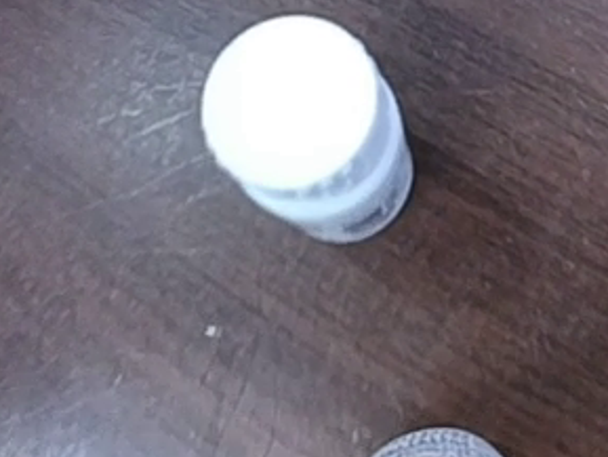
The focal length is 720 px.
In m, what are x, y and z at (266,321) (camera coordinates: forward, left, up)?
(0.167, 0.009, -0.022)

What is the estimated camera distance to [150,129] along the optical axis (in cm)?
18.0

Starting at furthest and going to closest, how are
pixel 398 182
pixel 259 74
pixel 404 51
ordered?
1. pixel 404 51
2. pixel 398 182
3. pixel 259 74

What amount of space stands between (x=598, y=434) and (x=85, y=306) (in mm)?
128

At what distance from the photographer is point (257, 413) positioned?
16.5 cm

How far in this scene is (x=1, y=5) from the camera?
19.6cm

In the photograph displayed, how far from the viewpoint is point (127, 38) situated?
0.606ft

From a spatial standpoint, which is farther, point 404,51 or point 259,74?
point 404,51

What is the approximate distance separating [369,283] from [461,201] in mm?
28

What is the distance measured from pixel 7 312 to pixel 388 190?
0.364ft

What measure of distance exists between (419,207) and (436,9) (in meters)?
0.050

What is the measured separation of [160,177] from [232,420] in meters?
0.061

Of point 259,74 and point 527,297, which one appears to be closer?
point 259,74

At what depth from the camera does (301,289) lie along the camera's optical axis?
0.545 feet

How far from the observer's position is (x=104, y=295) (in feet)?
0.579

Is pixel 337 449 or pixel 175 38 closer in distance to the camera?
pixel 337 449

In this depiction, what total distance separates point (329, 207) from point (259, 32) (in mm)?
32

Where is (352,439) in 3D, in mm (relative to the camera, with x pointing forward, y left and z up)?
(160, -10, -48)

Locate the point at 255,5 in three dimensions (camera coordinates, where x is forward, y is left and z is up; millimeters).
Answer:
(178, 13, 57)

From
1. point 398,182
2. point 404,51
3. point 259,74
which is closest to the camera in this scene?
point 259,74

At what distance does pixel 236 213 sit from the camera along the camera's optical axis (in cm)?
17.2

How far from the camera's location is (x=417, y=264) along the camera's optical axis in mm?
161

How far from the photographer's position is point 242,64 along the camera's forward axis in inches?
4.45
